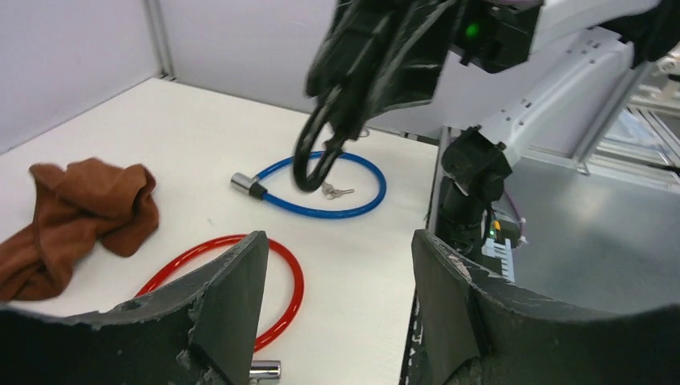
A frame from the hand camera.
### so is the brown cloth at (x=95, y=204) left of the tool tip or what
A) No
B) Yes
B) Yes

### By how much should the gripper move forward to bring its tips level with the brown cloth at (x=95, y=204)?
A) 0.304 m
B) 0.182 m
B) 0.182 m

